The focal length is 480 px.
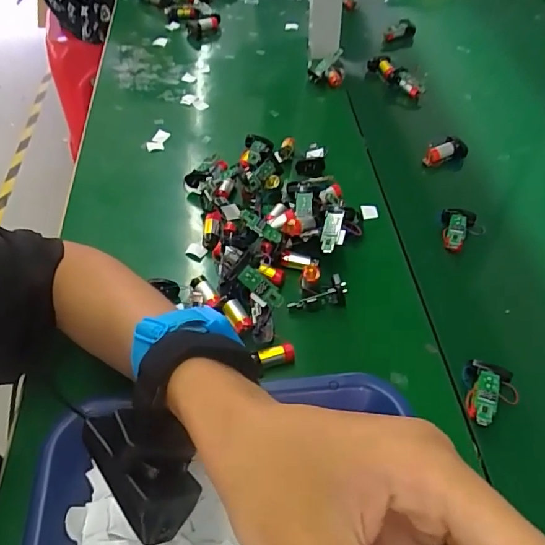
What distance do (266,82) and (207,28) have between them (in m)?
0.17

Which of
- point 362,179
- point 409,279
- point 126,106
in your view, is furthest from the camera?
point 126,106

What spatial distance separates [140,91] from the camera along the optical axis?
2.115ft

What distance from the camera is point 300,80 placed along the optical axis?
669mm

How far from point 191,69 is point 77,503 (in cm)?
57.9

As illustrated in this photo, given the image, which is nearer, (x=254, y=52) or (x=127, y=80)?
(x=127, y=80)

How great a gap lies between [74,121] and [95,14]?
40.8 centimetres

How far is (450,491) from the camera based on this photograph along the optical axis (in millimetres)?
135

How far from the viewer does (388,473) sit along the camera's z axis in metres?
0.14

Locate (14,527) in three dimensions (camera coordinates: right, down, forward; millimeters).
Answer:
(-175, 174, 325)

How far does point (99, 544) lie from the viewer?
0.965 feet

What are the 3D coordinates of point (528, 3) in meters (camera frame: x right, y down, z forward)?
(0.449, -0.472, 0.838)

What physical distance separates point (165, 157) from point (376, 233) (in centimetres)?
25.9

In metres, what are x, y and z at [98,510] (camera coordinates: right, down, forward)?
(-0.113, 0.155, 0.310)

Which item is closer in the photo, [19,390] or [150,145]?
[19,390]

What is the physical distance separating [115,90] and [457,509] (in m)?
0.66

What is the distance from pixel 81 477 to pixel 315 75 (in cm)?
55.9

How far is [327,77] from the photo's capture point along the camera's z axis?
2.162 ft

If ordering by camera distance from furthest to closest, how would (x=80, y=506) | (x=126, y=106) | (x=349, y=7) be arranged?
1. (x=349, y=7)
2. (x=126, y=106)
3. (x=80, y=506)

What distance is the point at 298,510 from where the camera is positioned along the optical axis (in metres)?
0.15

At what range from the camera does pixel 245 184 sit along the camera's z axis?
490 millimetres

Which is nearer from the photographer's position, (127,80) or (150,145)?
(150,145)

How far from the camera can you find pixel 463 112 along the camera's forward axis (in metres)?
0.67
